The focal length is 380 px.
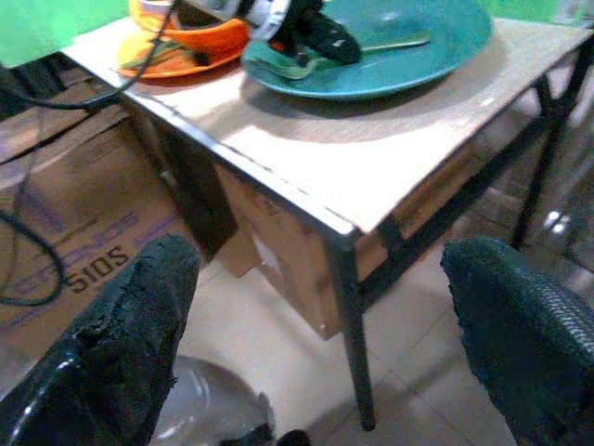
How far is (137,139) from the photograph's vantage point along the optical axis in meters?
0.829

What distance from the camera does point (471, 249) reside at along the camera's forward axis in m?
0.086

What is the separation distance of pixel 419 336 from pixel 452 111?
0.666 m

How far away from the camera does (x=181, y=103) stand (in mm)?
408

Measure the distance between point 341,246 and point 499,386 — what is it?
17.5 cm

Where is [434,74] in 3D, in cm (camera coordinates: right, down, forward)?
(10.5, -11.0, 28.3)

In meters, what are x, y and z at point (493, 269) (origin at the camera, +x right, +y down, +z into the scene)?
(0.040, 0.010, 0.077)

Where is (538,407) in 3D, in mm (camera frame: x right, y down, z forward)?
(43, 33, 65)

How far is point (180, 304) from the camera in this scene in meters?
0.086

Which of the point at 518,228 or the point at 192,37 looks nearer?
the point at 192,37

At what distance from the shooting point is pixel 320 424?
77.1cm

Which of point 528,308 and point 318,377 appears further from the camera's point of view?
point 318,377

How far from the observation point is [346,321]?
1.496 feet

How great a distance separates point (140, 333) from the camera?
6.7 centimetres

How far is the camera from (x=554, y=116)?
0.587 meters

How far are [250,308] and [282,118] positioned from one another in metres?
0.717

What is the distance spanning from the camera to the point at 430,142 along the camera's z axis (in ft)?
0.926

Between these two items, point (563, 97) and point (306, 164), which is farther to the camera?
point (563, 97)

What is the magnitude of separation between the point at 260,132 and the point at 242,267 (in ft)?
2.530

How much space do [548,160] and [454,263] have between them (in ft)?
2.453

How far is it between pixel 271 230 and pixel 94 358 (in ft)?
2.209

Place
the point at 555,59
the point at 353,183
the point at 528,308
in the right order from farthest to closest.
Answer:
the point at 555,59, the point at 353,183, the point at 528,308

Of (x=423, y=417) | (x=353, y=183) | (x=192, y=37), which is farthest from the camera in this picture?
(x=423, y=417)
